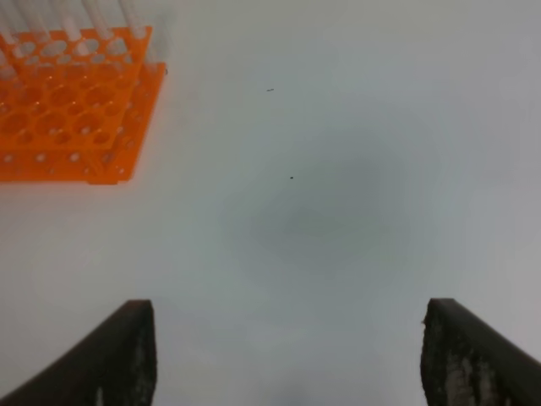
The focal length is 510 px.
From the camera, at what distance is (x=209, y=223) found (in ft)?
1.465

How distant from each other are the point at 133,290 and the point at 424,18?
426 mm

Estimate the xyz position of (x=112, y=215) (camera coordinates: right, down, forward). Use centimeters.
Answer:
(-14.2, 0.8, 46.5)

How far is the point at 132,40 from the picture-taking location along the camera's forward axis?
1.686ft

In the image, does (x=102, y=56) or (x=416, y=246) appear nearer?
(x=416, y=246)

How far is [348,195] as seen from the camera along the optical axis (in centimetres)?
44.5

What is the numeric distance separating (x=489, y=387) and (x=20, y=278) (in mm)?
430

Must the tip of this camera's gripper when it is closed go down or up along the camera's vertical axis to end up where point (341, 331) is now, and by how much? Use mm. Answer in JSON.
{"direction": "down", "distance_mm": 62}

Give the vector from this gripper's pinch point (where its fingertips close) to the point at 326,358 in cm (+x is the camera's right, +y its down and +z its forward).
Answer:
(3.7, 7.8, 24.6)

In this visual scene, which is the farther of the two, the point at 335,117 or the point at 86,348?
the point at 335,117

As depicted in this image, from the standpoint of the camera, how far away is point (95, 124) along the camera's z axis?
0.459 meters

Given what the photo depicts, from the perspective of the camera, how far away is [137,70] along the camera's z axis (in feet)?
1.612

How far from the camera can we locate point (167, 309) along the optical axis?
40.4 cm

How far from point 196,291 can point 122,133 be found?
176 mm

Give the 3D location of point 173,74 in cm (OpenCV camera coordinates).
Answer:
(-10.6, -14.6, 56.9)

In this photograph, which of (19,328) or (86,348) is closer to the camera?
(86,348)

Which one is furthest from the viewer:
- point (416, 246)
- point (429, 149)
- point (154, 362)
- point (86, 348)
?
point (429, 149)

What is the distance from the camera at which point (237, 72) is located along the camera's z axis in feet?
1.833

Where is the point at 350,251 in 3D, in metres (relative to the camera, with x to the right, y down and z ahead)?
(0.066, 0.037, 0.413)

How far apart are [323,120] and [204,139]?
0.389 ft

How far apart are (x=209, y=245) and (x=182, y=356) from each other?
3.75 inches

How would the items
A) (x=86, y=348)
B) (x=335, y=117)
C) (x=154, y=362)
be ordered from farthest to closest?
1. (x=335, y=117)
2. (x=154, y=362)
3. (x=86, y=348)

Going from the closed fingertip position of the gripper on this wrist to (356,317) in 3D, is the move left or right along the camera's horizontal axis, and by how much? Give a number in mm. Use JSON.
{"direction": "right", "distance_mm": 60}

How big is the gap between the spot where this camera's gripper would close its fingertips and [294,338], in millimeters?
266

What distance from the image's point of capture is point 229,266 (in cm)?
41.9

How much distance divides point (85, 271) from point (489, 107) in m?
0.394

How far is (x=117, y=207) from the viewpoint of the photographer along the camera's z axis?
0.470 metres
